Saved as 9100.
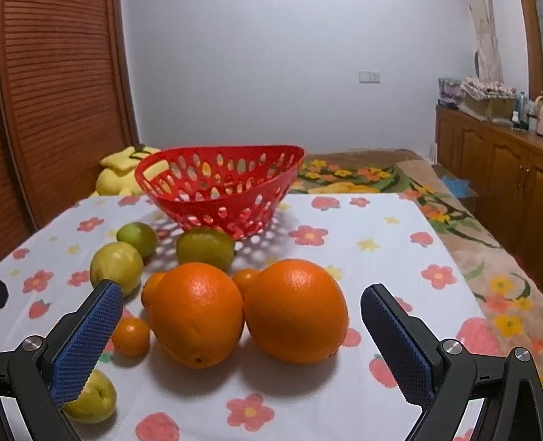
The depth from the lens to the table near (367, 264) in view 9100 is 13.0 in.
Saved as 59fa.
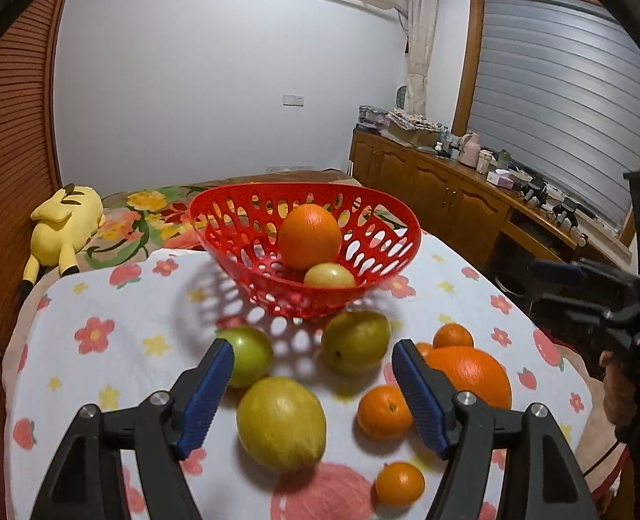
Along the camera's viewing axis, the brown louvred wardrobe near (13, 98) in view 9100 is 22.5 in out.
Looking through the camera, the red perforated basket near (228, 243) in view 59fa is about 12.2 in away.
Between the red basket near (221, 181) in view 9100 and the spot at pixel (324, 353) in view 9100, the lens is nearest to the spot at pixel (324, 353) in view 9100.
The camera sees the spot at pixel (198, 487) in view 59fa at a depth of 4.9 in.
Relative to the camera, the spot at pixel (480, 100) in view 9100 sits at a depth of 50.2 in.
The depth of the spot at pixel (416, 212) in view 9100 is 16.9 in.
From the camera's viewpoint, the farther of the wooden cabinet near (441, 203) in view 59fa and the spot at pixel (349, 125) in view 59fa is the spot at pixel (349, 125) in view 59fa.
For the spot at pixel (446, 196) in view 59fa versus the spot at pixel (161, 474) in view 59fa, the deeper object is the spot at pixel (446, 196) in view 59fa.
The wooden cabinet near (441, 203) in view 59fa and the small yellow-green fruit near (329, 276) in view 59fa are 59.2 in apart.
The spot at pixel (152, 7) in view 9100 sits 67.3 in from the camera.
